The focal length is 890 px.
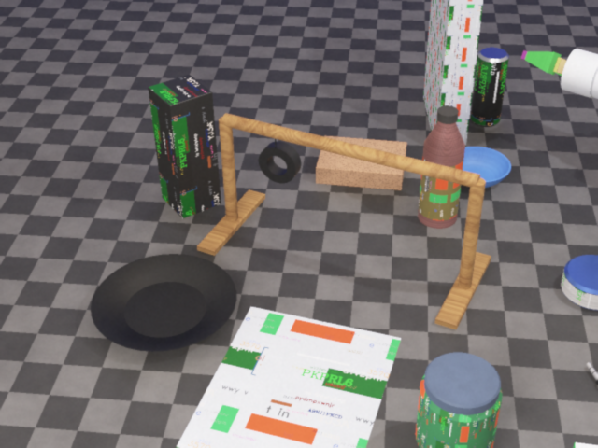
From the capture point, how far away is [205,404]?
1.09m

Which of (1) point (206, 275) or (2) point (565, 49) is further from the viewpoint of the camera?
(2) point (565, 49)

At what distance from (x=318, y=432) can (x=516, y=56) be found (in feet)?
3.46

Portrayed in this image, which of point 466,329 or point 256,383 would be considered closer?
point 256,383

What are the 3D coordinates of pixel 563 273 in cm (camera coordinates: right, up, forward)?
(36.6, -6.9, 123.2)

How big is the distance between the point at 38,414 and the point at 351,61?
1.01m

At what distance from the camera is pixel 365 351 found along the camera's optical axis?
115.6 cm

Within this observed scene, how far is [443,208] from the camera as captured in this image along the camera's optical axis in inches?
52.72

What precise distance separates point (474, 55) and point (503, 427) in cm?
63.0

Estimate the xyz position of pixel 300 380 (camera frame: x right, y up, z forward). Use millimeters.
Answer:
(2, -196, 1117)

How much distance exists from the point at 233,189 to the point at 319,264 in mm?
171

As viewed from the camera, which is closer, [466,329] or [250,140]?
[466,329]

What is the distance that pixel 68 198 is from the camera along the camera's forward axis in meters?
1.44

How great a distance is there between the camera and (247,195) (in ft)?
4.65

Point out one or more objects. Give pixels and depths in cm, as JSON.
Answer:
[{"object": "jar", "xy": [459, 403], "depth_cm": 94.7}, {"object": "box", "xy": [360, 170], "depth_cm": 143.6}]

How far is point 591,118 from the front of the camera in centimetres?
161.9

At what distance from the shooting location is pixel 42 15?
2.01 metres

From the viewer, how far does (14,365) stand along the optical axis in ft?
3.75
